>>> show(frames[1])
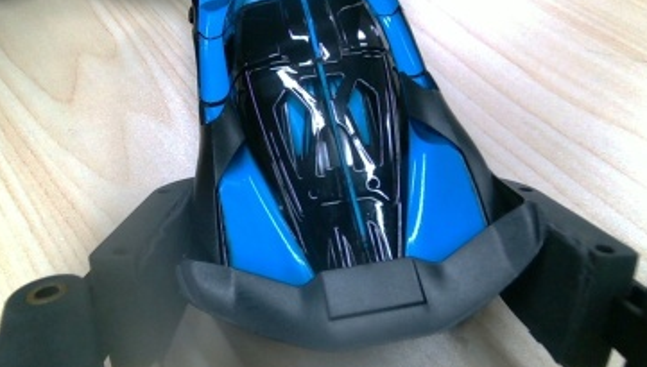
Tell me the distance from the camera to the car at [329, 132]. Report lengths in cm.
I'd say 7.6 cm.
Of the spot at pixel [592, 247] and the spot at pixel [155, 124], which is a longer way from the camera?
The spot at pixel [155, 124] is deeper.
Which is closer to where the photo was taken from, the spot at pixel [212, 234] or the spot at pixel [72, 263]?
Closer: the spot at pixel [212, 234]
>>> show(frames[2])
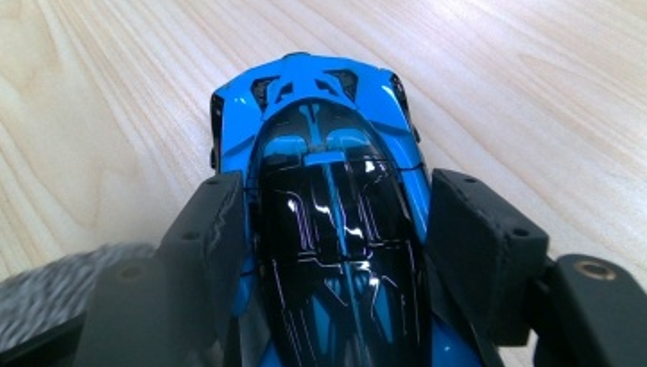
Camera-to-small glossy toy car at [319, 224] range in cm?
I'd say 8.5 cm.
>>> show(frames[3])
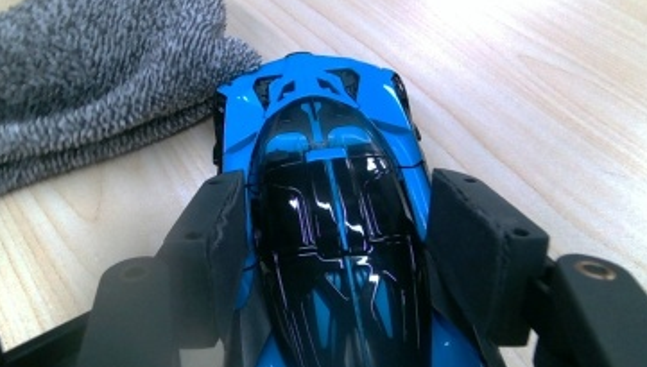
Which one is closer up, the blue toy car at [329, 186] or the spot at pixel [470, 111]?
The blue toy car at [329, 186], I think.
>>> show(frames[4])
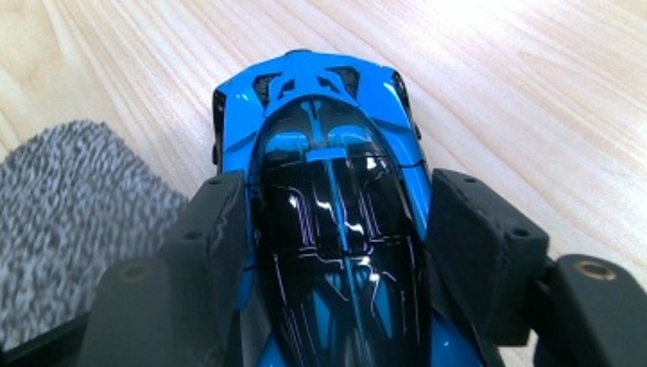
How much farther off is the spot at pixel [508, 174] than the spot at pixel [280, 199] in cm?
I'd say 5.7 cm.
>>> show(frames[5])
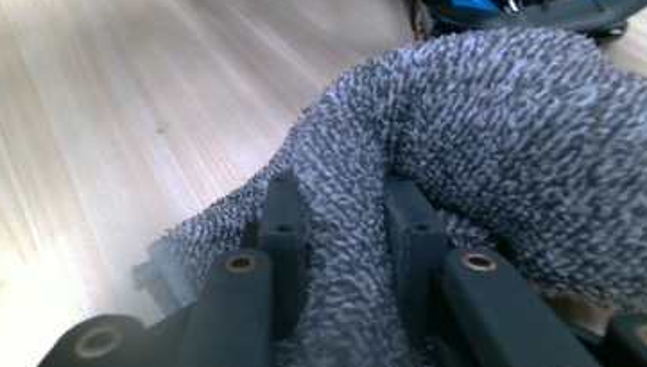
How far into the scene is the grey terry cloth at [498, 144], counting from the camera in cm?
8.5 cm from the camera.
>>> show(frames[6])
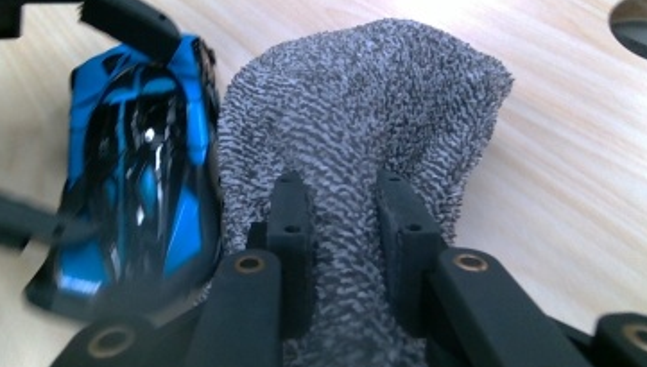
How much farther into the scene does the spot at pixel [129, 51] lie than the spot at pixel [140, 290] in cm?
6.5 cm.
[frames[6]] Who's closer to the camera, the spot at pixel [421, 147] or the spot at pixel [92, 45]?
The spot at pixel [421, 147], by the look of it.
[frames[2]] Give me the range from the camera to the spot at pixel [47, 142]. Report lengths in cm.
Roughly 14.9 cm from the viewpoint.
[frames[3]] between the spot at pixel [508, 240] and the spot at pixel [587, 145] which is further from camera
The spot at pixel [587, 145], it's more distant.
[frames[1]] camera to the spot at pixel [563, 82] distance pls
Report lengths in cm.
13.7 cm, roughly.
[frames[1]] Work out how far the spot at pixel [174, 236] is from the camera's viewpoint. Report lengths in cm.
Estimated at 7.2 cm.
